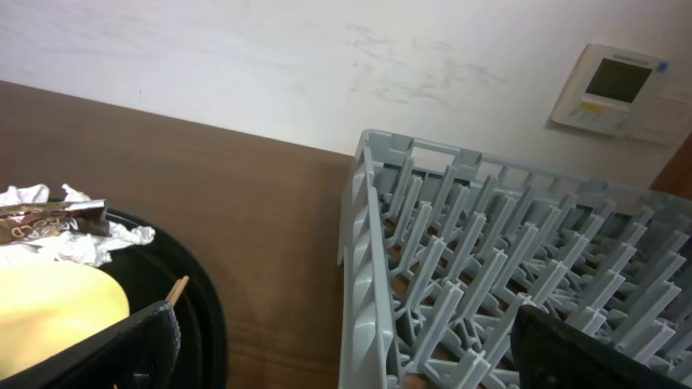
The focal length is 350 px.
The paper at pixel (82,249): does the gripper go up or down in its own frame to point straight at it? down
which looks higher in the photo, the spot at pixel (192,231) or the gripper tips the spot at pixel (192,231)
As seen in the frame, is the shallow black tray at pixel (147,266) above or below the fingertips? above
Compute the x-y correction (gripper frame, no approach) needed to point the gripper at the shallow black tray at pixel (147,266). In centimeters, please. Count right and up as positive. (-17.4, -11.5)
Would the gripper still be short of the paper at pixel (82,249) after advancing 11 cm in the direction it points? yes
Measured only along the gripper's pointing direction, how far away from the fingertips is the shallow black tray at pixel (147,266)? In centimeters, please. 18.0
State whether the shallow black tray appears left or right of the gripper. left
